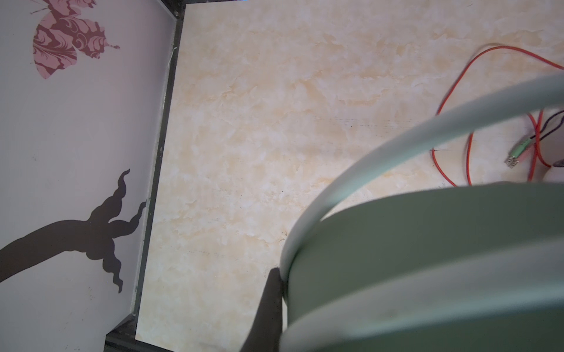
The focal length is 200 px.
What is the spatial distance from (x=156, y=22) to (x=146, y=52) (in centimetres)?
7.9

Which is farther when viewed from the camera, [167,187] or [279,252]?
[167,187]

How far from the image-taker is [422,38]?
363mm

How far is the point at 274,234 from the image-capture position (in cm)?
37.5

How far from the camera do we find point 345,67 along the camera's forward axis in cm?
38.3

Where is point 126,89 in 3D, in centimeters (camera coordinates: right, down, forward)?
(-33.3, -15.2, 41.4)

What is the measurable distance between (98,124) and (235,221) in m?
0.310

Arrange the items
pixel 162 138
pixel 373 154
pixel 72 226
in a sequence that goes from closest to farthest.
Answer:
pixel 373 154 < pixel 72 226 < pixel 162 138

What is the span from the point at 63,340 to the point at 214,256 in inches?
11.09

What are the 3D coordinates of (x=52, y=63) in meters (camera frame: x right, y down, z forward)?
(-0.359, -0.149, 0.304)

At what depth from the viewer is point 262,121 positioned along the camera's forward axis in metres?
0.402

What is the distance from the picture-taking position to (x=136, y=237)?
46.6cm

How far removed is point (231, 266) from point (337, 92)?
0.376 m

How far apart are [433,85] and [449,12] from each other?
5.22 inches

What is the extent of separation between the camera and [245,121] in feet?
1.341

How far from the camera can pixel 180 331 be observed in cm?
38.9

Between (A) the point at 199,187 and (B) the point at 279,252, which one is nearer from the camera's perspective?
(B) the point at 279,252

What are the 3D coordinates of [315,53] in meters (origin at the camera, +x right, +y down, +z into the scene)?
(0.062, -0.214, 0.397)

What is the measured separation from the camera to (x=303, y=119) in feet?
1.272

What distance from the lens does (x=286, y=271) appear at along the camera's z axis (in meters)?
0.080

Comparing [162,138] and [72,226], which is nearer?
[72,226]

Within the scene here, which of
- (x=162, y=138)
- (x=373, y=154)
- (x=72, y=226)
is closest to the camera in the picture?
(x=373, y=154)

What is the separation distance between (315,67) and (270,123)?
0.451 ft
